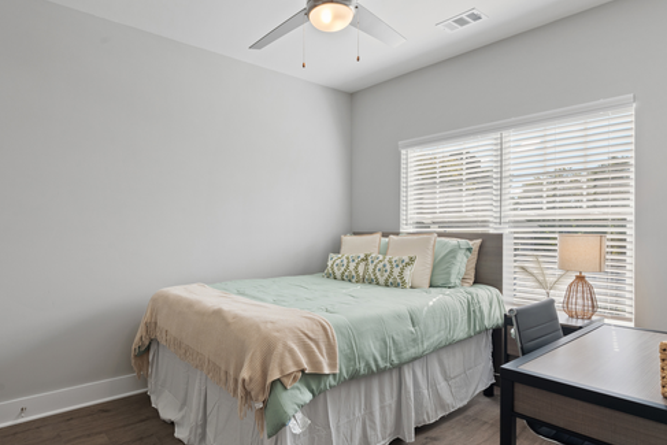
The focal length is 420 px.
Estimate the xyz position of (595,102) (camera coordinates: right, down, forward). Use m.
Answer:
(1.80, -0.83, 3.13)

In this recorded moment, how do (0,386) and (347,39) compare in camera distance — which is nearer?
(0,386)

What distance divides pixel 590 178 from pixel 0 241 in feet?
13.2

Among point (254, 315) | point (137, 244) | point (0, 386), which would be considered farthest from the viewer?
point (137, 244)

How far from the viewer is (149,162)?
3.20 metres

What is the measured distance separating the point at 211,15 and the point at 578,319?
3290 mm

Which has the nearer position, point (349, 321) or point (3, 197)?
point (349, 321)

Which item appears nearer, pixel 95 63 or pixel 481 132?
pixel 95 63

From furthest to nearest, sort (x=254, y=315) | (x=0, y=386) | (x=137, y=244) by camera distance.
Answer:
1. (x=137, y=244)
2. (x=0, y=386)
3. (x=254, y=315)

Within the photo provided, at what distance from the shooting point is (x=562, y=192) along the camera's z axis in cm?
332

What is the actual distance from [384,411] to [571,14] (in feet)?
9.97

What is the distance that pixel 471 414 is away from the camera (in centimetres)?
288

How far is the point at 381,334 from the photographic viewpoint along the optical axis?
2.26 meters

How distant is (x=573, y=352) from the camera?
168cm

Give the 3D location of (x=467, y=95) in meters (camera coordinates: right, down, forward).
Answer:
(1.15, -1.11, 3.83)

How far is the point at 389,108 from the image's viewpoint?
447 centimetres

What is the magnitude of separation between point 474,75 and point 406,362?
2592 millimetres

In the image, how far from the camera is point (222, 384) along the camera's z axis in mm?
1938

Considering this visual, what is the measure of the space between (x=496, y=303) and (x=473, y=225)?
0.86 meters

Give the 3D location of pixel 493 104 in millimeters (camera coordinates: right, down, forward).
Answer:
(1314, -977, 3673)

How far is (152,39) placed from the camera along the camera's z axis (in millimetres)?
3232

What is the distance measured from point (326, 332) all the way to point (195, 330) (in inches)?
29.4

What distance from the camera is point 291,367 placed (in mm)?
1750
